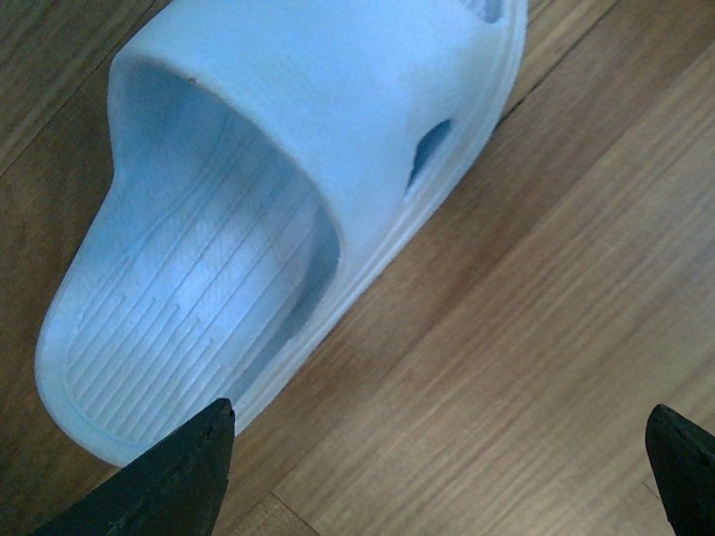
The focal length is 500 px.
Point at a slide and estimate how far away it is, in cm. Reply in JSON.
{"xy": [276, 188], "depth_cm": 17.4}
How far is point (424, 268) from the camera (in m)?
0.187
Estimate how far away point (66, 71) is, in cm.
18.7
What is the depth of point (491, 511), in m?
0.196
